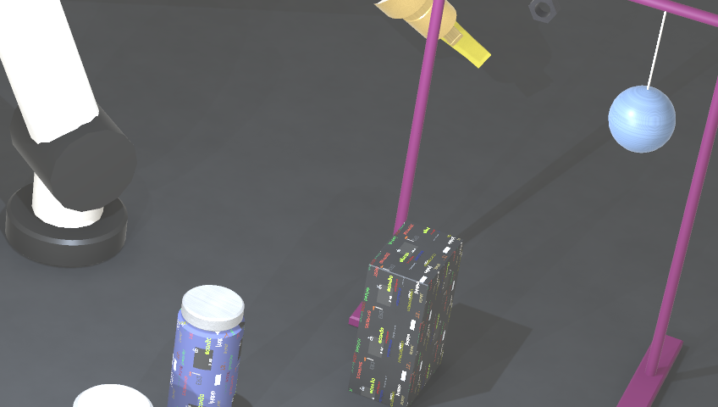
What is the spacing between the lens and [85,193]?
99.26 inches

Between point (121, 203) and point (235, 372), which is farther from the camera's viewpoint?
point (121, 203)

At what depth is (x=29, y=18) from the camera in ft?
7.829

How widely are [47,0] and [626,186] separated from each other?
804 mm

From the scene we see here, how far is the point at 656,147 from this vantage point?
2371mm

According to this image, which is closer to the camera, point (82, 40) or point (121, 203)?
point (121, 203)

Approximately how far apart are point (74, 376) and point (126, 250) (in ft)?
0.779

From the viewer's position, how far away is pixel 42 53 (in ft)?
7.932

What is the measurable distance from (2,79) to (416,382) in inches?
28.95

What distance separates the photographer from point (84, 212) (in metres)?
2.555

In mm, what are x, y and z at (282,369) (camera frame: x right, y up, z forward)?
(-78, -169, 2456)

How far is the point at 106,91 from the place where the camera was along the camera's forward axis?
288.2cm

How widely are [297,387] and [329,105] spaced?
579 millimetres

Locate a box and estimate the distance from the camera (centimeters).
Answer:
(405, 315), 236.9 centimeters

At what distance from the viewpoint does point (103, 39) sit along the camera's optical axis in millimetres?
2989

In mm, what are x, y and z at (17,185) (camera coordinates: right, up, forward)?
(-382, 20, 2680)

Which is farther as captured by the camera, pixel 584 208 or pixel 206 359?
pixel 584 208

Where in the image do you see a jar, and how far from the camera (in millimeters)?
[207, 348], 2266 millimeters

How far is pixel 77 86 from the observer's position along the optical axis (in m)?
2.466
